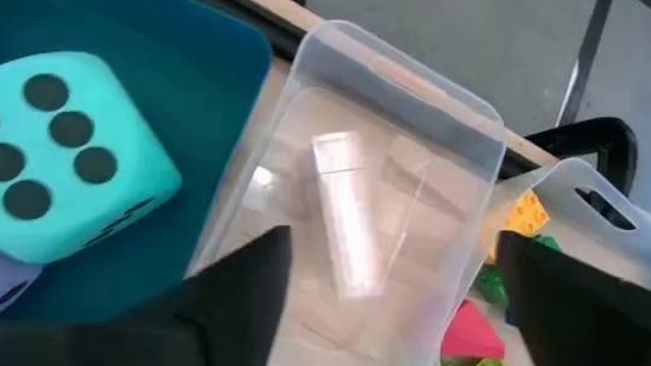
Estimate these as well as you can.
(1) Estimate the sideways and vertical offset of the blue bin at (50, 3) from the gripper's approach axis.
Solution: Left by 199 mm, then up by 71 mm.
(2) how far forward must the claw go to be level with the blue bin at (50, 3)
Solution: 165 mm.
